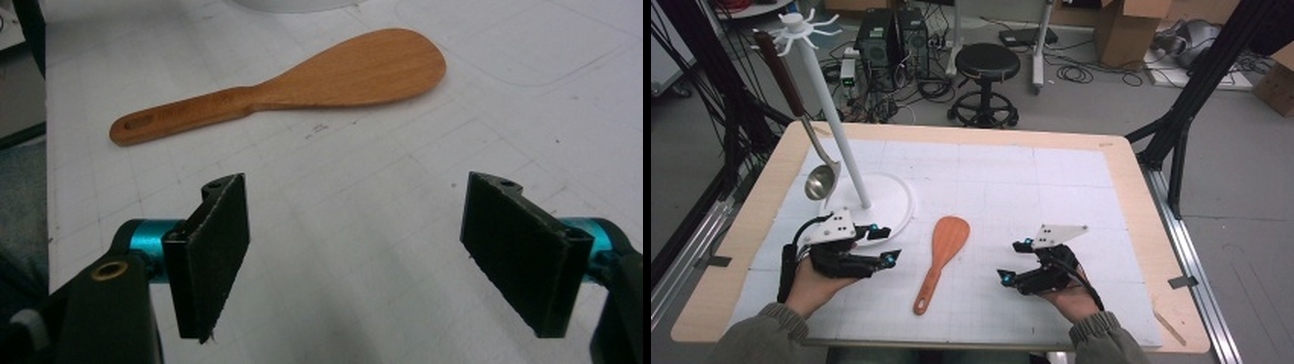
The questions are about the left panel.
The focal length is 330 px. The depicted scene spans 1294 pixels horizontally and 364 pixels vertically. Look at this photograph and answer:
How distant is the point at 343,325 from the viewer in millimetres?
134

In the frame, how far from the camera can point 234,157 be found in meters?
0.20

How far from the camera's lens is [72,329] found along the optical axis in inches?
1.92

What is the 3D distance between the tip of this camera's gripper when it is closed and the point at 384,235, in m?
0.05

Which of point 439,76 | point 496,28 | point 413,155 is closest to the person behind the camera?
point 413,155

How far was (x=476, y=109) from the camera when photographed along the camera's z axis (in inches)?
7.65

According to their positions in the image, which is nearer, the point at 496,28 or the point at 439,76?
the point at 439,76

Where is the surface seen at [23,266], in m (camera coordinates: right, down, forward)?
(-0.253, 0.072, 0.278)

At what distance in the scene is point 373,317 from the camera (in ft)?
0.44

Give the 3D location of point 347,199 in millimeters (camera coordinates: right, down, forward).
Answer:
(14, 9, 169)

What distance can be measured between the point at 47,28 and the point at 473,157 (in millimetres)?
420

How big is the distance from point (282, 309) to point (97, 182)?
0.14 m

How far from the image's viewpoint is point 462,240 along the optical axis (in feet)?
0.37

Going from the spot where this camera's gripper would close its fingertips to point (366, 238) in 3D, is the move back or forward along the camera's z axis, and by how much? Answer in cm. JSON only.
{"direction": "forward", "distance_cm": 4.3}

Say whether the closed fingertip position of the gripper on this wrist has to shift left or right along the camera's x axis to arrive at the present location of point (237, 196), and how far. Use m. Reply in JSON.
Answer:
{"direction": "left", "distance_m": 0.035}

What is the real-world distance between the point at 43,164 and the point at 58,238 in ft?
0.60

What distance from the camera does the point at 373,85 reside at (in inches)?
8.18

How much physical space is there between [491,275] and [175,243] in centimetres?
8.1

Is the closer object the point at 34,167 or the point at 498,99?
the point at 498,99

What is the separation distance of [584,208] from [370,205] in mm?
98

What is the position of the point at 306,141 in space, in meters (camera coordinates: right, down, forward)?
(-0.008, -0.023, 0.196)

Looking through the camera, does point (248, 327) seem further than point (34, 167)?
No

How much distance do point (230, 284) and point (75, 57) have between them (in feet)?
1.03

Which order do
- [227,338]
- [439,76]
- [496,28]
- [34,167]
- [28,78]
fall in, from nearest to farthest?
[227,338] → [439,76] → [496,28] → [34,167] → [28,78]

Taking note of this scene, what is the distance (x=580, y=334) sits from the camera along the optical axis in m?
0.12

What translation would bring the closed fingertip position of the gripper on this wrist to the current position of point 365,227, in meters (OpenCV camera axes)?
(0.012, 0.015, 0.047)

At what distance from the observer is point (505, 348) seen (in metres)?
0.12
